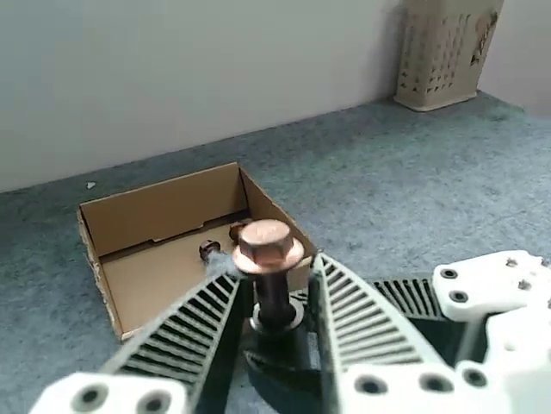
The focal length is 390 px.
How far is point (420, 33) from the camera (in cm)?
57.8
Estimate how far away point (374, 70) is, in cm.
63.0
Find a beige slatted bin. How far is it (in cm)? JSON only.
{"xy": [443, 53], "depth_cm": 58.4}
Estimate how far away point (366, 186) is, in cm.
45.6
